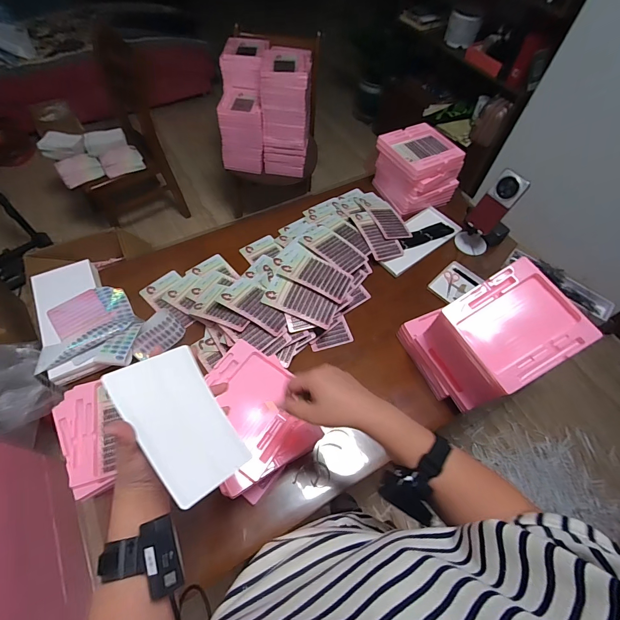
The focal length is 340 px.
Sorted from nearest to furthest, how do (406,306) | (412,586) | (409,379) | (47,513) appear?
1. (412,586)
2. (409,379)
3. (406,306)
4. (47,513)

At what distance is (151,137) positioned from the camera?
1794 mm

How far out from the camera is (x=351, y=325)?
90.9 cm

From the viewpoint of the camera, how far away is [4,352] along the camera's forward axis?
1372 mm

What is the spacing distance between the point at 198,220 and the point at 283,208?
48.42 inches

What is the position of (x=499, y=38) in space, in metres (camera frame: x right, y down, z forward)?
(0.999, -1.432, 1.795)

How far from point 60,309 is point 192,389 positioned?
604 mm

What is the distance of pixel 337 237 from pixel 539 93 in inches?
61.69

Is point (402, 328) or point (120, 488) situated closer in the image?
point (120, 488)

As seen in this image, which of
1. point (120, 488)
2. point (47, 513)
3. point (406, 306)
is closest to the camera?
point (120, 488)

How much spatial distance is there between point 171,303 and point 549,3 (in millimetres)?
2022

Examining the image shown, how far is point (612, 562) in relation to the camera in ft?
0.817

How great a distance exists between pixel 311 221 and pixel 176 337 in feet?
1.736

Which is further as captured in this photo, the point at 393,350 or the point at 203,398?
the point at 393,350

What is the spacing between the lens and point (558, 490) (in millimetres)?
1425

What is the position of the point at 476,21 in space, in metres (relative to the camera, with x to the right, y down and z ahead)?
(0.921, -1.601, 1.885)

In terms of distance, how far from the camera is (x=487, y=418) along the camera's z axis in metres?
1.599

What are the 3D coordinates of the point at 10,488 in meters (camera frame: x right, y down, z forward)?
(-0.851, 0.506, 0.965)

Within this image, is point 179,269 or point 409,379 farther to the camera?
point 179,269

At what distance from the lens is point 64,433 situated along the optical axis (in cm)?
64.5

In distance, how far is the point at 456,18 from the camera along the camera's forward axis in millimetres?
1935

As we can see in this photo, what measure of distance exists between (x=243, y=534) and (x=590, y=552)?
609 mm

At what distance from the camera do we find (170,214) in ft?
7.281
